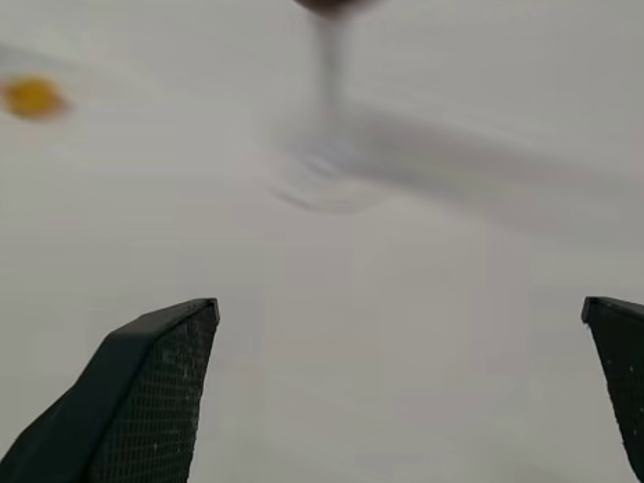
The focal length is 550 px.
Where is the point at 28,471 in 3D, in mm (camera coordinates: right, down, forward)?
(-31, 24, 58)

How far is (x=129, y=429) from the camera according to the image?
66 mm

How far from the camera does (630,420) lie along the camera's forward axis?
0.085m

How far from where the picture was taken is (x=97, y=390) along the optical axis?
2.60 inches

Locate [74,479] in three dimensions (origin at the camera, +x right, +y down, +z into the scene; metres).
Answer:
(-0.025, 0.024, 0.056)

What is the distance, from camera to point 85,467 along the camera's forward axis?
57 mm

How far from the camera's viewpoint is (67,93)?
37.2cm

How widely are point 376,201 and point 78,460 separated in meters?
0.242

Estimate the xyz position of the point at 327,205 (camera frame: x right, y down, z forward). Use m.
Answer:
(0.004, -0.018, 0.287)

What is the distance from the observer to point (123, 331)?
0.078 metres

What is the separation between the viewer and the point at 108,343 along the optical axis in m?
0.075

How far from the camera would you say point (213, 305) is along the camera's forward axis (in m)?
0.103

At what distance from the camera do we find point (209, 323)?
99mm
